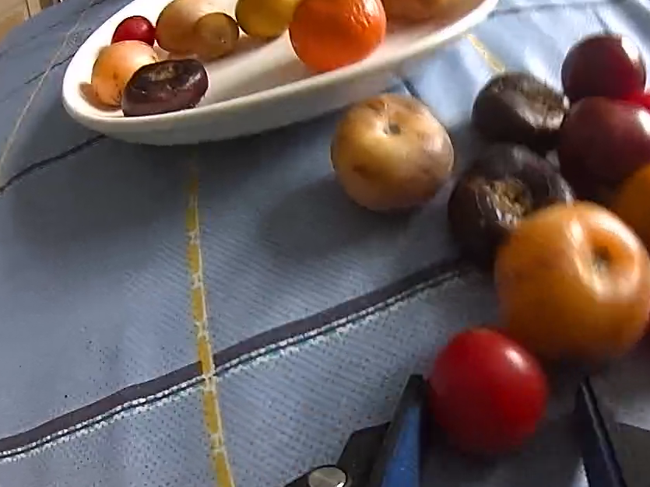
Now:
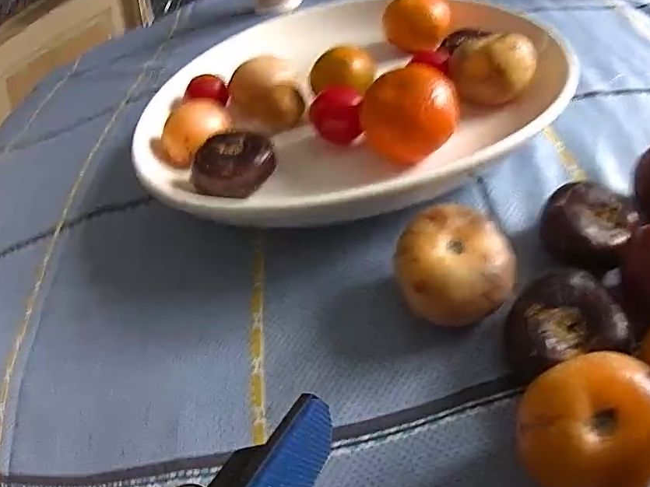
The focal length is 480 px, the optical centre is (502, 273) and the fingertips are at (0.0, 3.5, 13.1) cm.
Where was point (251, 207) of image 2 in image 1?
[188, 114]
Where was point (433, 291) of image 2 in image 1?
[374, 173]
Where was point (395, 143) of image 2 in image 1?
[325, 52]
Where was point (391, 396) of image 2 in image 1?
[337, 288]
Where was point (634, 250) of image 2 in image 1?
[572, 127]
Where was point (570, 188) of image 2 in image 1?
[502, 79]
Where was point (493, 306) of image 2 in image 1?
[435, 185]
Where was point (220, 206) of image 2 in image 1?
[156, 119]
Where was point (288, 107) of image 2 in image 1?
[216, 36]
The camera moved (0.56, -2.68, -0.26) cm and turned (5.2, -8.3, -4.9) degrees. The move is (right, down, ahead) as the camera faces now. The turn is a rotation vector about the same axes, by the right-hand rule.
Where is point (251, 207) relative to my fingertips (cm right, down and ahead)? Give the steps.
Match in image 1: (188, 114)
Lens distortion: too large to triangulate
Depth: about 15.7 cm
Right of the camera: about -9.2 cm
Down from the camera: about -2.4 cm
Offset = (right, down, depth) - fingertips = (-9.2, -2.4, 15.7) - (0.0, 3.5, 13.1) = (-9.2, -5.9, 2.6) cm
Would closing now pinch that exact spot? no
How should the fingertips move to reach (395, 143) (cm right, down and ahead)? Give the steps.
Match in image 1: (325, 52)
Lens distortion: too large to triangulate
Depth: about 19.9 cm
Right of the camera: about -4.6 cm
Down from the camera: about -5.6 cm
Offset = (right, down, depth) - fingertips = (-4.6, -5.6, 19.9) - (0.0, 3.5, 13.1) = (-4.6, -9.1, 6.8) cm
Would closing now pinch that exact spot? no
